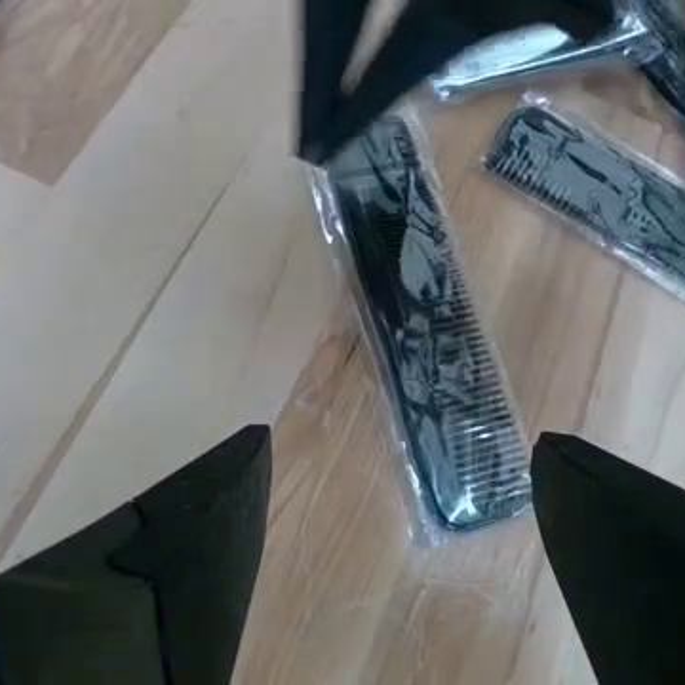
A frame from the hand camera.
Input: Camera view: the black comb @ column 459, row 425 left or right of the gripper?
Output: Hmm, right.
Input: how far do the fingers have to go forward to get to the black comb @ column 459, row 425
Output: About 5.3 centimeters along the axis.
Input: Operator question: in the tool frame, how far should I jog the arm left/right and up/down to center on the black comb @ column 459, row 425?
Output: Move 2.1 centimeters right and 2.3 centimeters down.
